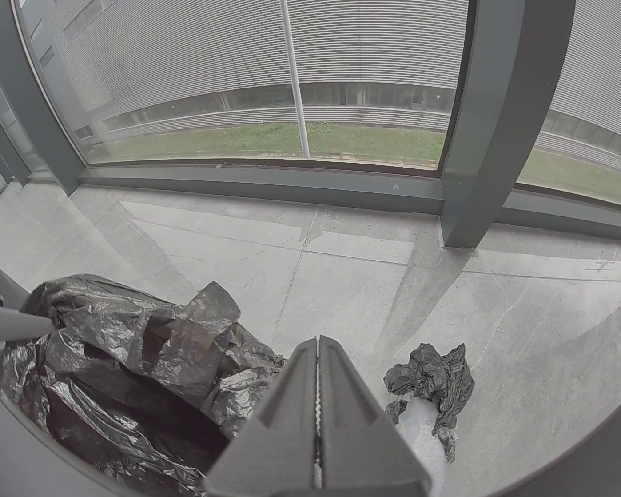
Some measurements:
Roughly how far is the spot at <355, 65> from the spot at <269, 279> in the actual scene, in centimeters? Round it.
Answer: 41 centimeters
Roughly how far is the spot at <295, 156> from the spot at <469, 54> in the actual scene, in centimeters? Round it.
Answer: 40 centimeters
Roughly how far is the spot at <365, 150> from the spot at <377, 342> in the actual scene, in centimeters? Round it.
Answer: 37 centimeters
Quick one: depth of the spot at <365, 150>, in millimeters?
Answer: 449 millimeters
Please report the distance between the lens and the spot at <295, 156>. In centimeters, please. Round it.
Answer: 51 centimeters
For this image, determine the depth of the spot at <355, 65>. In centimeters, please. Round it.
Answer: 32 centimeters
